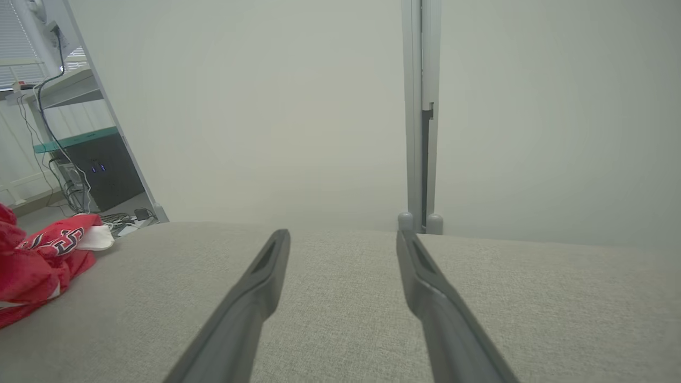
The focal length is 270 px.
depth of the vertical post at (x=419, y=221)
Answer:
705 mm
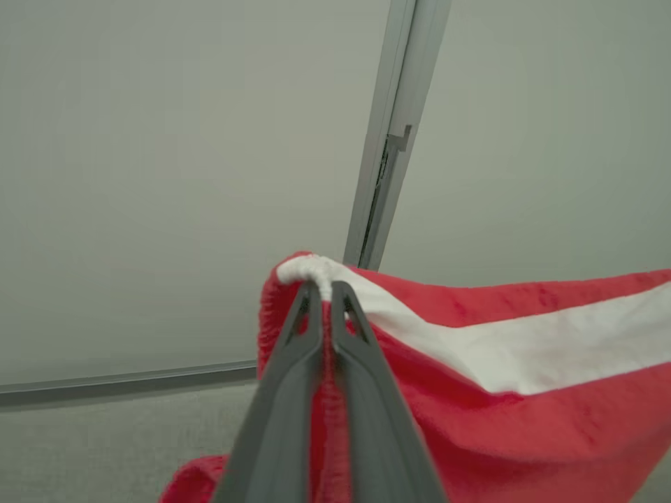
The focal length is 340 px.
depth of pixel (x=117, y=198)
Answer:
419 mm
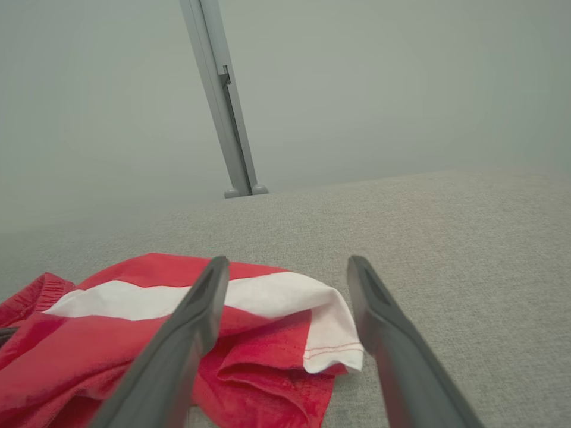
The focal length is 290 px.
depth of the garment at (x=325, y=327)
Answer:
173 mm
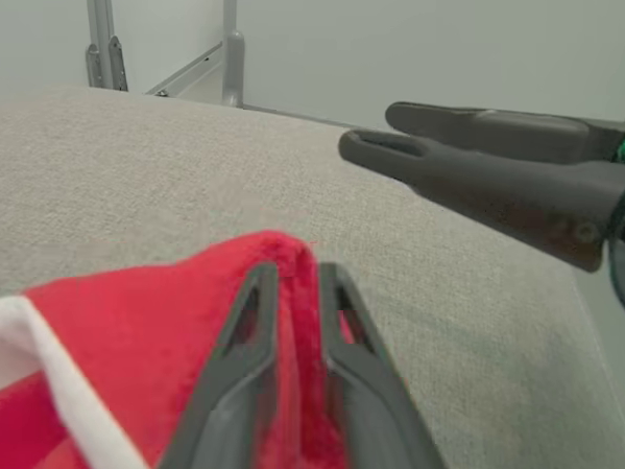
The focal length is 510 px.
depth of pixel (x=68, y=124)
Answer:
403 mm
